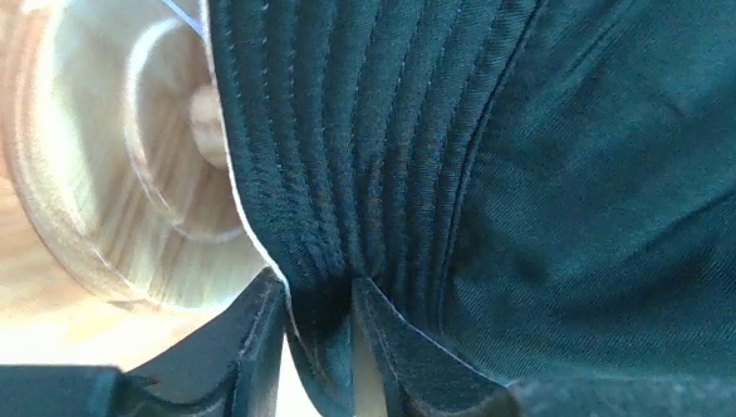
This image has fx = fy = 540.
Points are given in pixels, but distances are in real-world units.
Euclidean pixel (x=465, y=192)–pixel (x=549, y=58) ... 1.6 inches
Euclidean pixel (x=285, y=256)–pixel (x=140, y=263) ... 3.5 inches
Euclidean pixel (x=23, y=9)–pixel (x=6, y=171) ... 2.3 inches
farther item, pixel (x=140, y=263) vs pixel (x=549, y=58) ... Pixel (x=140, y=263)
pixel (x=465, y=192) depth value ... 6.0 inches
